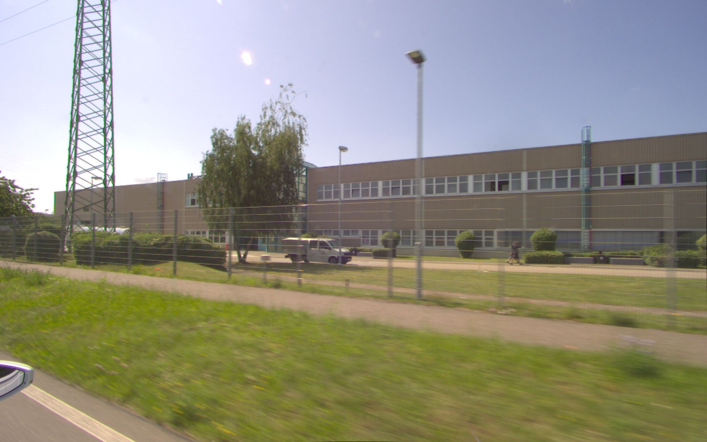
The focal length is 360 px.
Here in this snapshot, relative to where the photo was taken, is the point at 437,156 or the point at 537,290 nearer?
the point at 537,290

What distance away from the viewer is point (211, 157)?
22.8 metres

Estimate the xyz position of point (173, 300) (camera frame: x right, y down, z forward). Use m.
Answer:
(-3.56, 1.37, 7.14)

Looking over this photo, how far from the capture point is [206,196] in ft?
80.6

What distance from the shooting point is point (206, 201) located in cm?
2461

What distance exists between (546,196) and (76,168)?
41.1 meters

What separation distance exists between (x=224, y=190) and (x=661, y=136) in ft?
115

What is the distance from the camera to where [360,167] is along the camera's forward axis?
4263 centimetres

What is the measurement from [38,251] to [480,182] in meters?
34.3

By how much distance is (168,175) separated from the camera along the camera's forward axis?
192 ft

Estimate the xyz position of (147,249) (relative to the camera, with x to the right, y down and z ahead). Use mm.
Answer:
(-9711, 964, 17028)

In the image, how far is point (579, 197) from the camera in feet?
107

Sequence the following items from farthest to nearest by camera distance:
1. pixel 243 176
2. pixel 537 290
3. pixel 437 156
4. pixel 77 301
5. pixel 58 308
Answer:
1. pixel 437 156
2. pixel 243 176
3. pixel 537 290
4. pixel 77 301
5. pixel 58 308

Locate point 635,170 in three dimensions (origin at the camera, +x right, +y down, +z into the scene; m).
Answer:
(24.13, -4.71, 30.99)

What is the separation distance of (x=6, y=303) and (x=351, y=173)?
37.5 meters

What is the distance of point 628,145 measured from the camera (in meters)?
31.2

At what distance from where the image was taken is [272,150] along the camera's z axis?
2319 cm

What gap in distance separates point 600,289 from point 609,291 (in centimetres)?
41

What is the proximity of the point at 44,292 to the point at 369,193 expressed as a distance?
3544cm

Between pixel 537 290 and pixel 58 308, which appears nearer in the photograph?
pixel 58 308

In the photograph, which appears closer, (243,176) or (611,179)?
(243,176)

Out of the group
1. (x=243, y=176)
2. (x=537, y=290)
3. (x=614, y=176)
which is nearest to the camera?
(x=537, y=290)

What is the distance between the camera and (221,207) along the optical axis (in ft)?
75.7
